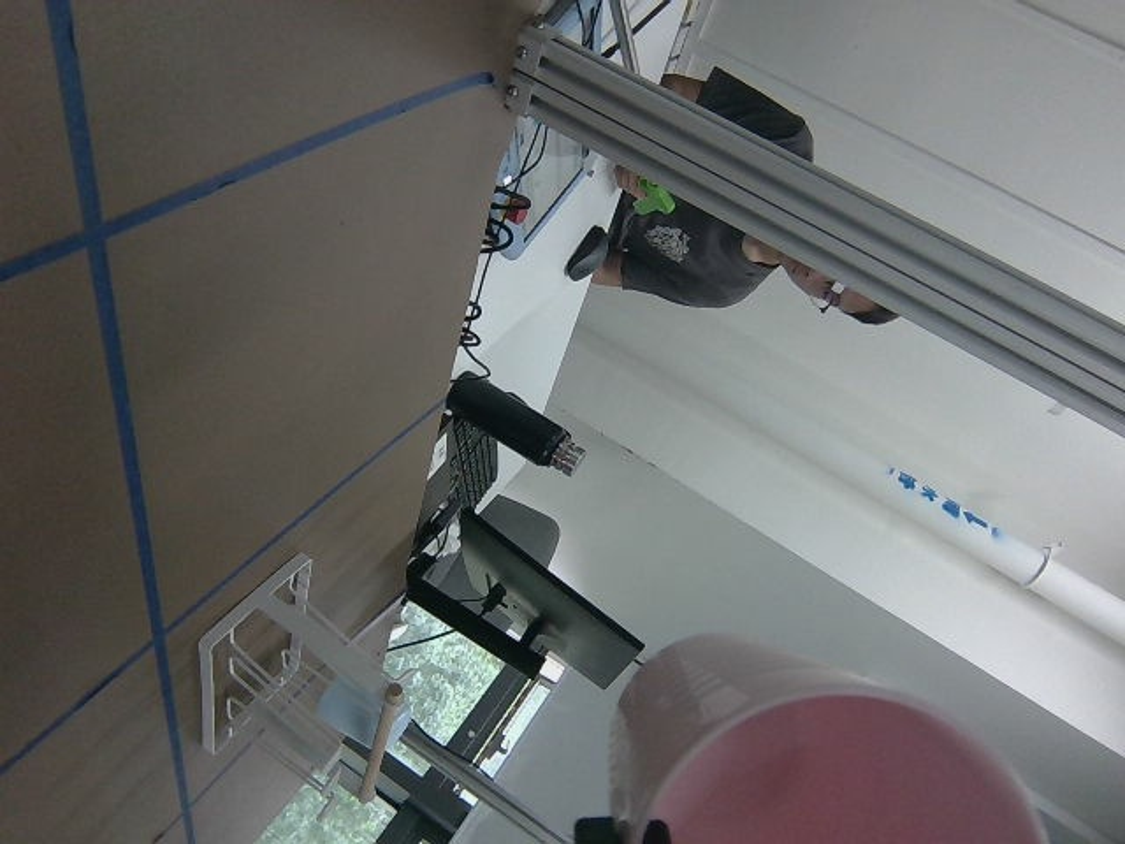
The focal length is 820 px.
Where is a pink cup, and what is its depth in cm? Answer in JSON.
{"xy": [744, 742], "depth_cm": 22.5}
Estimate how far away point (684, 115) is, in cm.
60.5
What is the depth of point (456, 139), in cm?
64.3
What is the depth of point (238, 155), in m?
0.446
